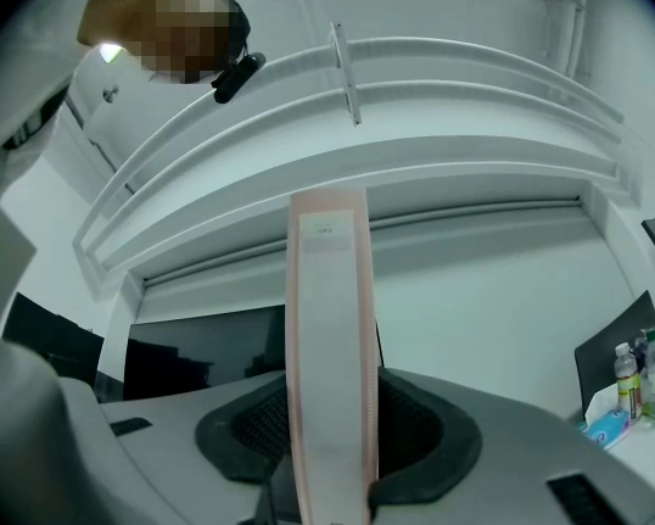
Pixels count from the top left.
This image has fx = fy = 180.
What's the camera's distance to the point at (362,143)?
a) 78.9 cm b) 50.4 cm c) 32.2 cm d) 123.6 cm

a) 78.9 cm

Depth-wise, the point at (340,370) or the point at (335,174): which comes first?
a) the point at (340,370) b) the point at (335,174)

a) the point at (340,370)

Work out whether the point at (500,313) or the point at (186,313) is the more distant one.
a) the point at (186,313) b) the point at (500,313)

a) the point at (186,313)

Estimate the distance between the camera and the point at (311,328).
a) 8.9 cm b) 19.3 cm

a) 8.9 cm

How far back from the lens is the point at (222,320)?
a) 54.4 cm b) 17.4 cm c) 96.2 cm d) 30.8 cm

d) 30.8 cm

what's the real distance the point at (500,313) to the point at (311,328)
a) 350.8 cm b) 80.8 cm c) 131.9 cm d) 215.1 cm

b) 80.8 cm

